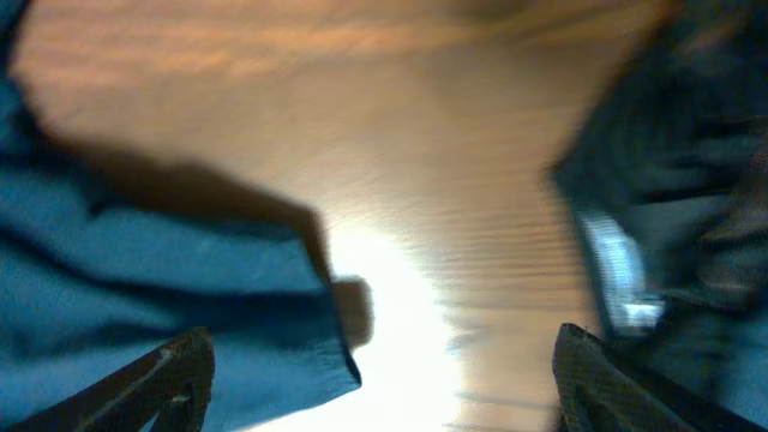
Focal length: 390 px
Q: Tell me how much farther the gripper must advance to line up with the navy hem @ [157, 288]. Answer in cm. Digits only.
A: 14.8
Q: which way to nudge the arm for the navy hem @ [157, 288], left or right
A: left
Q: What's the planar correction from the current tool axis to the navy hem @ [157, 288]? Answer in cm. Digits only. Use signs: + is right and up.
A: [-15.4, -8.6]
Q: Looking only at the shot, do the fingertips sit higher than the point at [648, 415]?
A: yes
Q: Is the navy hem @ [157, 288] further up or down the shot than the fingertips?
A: up
